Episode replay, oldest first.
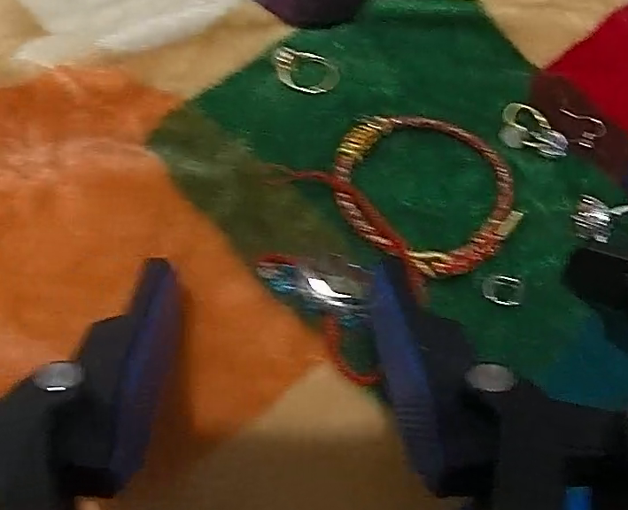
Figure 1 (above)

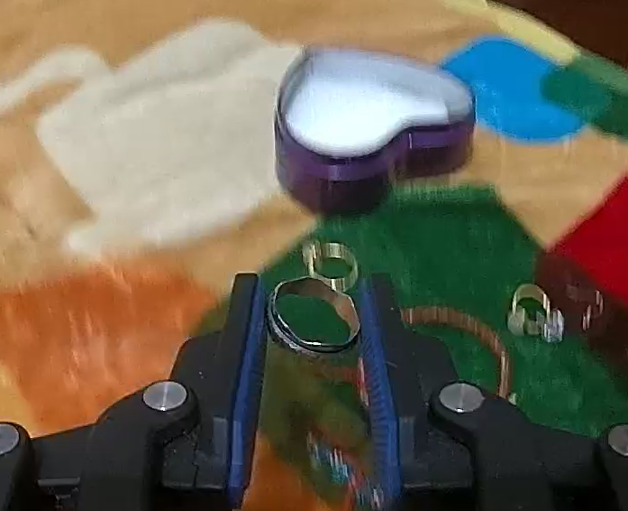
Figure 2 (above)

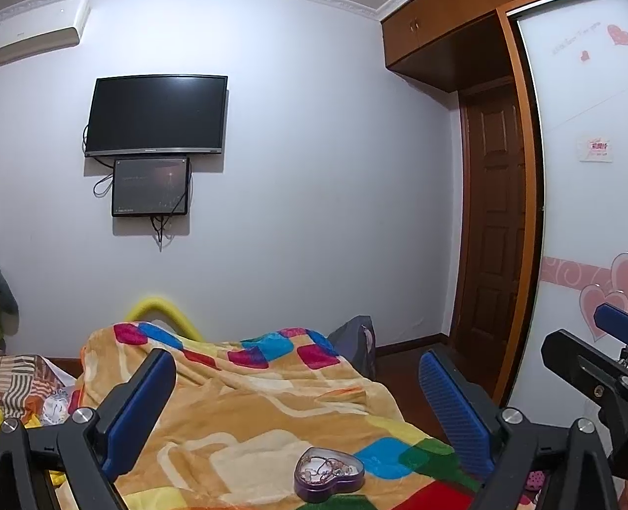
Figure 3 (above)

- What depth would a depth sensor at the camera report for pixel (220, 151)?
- 1388 millimetres.
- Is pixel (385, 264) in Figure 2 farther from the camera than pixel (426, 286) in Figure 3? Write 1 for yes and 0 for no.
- 0
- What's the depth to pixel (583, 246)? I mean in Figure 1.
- 145 millimetres.
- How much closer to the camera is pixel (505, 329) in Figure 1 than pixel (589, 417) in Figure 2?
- 40 millimetres.
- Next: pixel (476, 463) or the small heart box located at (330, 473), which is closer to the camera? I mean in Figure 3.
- Pixel (476, 463).
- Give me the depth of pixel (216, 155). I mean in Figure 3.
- 1439 millimetres.
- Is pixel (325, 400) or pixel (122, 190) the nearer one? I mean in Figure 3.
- Pixel (325, 400).
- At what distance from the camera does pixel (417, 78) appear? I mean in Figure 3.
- 1873 millimetres.
